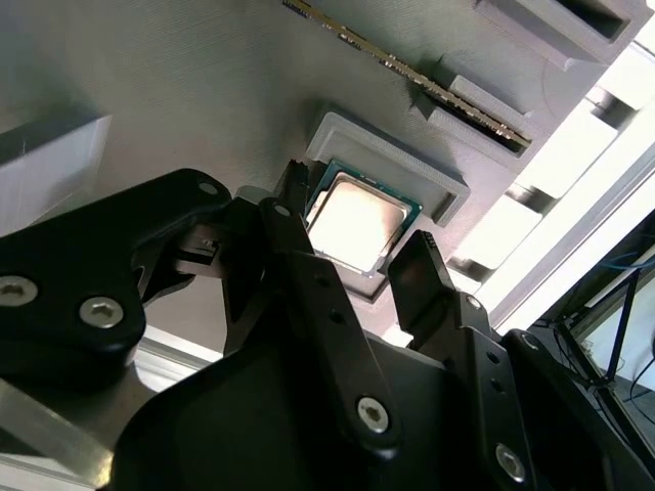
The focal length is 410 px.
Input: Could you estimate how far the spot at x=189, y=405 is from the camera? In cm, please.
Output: 6.0 centimeters
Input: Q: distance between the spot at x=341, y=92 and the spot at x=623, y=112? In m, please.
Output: 0.102 meters
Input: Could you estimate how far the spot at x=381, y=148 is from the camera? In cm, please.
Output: 13.5 centimeters
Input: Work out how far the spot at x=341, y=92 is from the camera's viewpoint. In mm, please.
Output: 137 millimeters
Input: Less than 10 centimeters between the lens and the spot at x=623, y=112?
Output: no
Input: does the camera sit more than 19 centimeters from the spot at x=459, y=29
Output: no
